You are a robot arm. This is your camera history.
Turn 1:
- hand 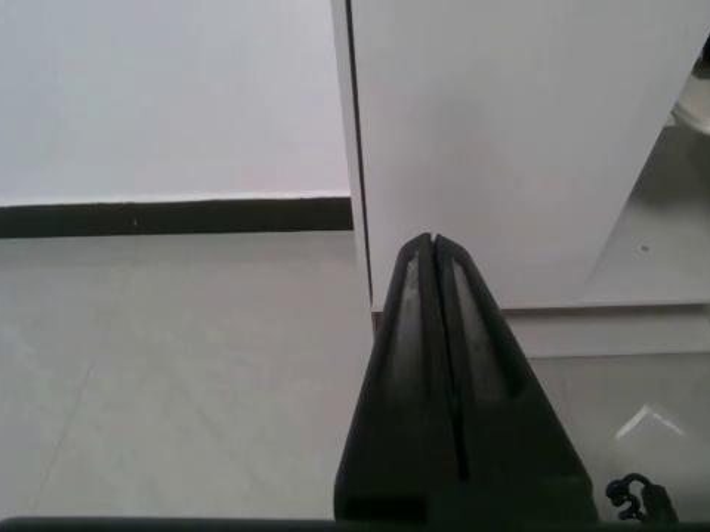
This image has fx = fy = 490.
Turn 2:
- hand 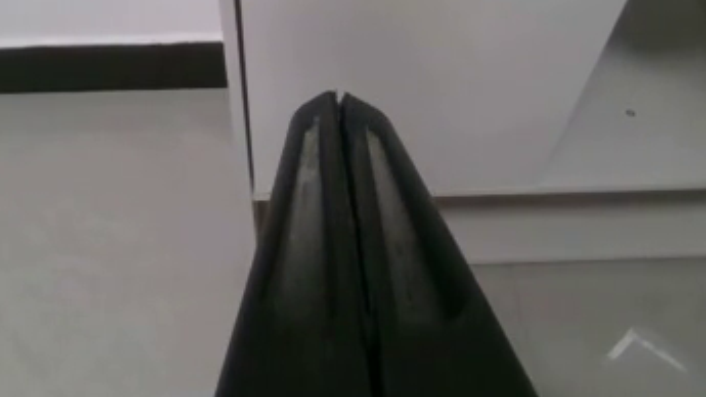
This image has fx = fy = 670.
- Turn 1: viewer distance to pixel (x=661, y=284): 47.7 cm
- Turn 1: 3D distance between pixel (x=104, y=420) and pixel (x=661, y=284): 62.9 cm
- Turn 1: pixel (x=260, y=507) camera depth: 49.5 cm
